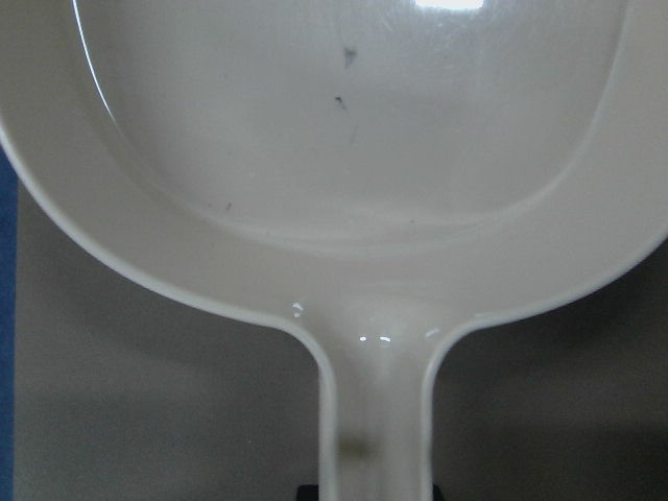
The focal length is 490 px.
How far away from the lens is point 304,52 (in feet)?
0.56

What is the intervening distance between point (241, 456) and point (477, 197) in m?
0.15

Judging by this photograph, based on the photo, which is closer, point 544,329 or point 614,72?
point 614,72

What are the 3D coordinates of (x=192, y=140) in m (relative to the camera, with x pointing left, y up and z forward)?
(0.051, 0.040, 0.174)

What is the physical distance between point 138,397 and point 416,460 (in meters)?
0.13

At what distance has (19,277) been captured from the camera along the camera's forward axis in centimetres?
20.0

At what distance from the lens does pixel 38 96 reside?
0.489 ft

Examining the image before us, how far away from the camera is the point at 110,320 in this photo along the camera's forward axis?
204 mm

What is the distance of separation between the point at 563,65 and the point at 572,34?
11mm

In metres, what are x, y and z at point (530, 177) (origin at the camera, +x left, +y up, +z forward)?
(-0.073, 0.028, 0.180)

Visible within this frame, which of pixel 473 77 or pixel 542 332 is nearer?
pixel 473 77

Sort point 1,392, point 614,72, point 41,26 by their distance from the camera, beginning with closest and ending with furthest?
1. point 41,26
2. point 614,72
3. point 1,392

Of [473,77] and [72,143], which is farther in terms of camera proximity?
[473,77]

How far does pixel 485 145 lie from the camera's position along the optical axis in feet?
0.59

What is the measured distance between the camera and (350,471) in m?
0.14

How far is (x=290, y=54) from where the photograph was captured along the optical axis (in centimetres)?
17.2

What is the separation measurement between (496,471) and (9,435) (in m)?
0.21

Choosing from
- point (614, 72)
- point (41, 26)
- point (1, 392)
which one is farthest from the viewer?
point (1, 392)

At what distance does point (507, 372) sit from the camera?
0.21 metres

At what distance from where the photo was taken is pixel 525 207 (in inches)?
7.02

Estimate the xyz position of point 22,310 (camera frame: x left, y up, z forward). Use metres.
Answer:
(0.130, -0.024, 0.202)

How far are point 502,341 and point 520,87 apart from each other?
10.4cm

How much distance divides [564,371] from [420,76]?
140 mm
